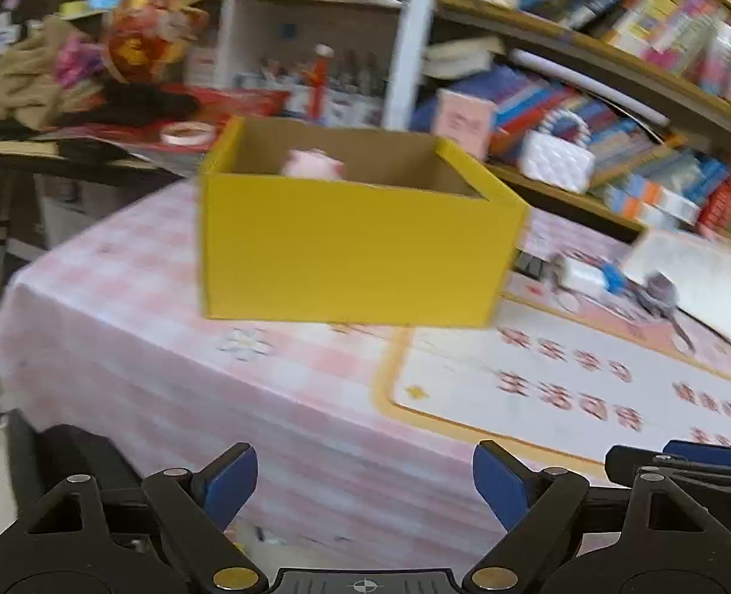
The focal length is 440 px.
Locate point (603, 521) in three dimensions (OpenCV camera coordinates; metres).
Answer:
(0.054, 0.049, 0.080)

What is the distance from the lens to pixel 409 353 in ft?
1.101

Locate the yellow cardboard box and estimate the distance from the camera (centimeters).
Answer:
[352,247], 31.3 centimeters

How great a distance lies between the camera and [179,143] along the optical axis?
23.78 inches

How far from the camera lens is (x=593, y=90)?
0.663 m

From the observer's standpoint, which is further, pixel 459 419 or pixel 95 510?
pixel 459 419

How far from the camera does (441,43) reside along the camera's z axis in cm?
73.4

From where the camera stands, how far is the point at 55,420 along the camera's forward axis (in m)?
0.429

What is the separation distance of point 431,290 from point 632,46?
26.78 inches

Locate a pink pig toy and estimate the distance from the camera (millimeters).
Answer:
(313,163), 401 millimeters

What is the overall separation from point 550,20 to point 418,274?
24.89 inches

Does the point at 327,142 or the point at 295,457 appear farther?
the point at 327,142

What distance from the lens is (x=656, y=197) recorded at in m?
0.671

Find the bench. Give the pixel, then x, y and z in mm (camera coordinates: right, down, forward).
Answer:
[141,337], at (-168, 27, 300)

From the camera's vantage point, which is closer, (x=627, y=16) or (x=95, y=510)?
(x=95, y=510)

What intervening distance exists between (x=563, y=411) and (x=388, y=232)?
18.8cm

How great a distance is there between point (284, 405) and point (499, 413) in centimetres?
14.9

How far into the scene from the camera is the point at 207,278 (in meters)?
0.309

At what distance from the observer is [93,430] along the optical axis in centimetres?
40.3

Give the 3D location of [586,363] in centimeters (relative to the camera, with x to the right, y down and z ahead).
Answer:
(20.3, 5.7, 36.6)
